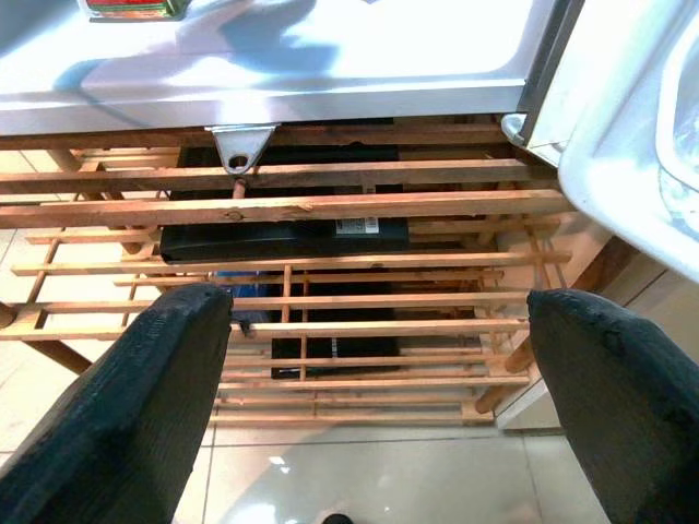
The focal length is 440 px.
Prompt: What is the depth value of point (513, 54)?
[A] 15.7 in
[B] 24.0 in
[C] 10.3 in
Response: [C] 10.3 in

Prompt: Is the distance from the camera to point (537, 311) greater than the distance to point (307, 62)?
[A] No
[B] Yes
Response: [A] No

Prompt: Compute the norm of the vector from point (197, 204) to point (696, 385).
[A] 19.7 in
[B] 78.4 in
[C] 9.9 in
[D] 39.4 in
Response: [C] 9.9 in

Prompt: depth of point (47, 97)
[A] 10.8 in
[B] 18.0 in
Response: [A] 10.8 in

